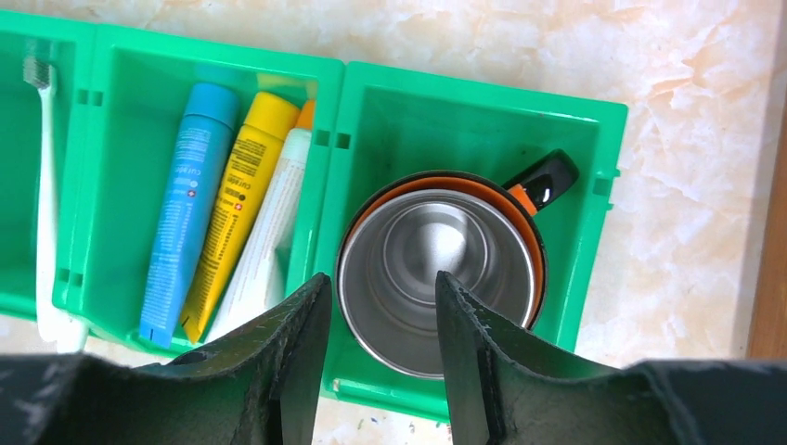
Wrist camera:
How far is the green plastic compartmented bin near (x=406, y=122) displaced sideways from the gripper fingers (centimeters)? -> 1.1 cm to the right to line up with the green plastic compartmented bin near (x=406, y=122).
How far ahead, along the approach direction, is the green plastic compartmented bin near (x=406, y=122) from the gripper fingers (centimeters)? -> Close to 11.4 cm.
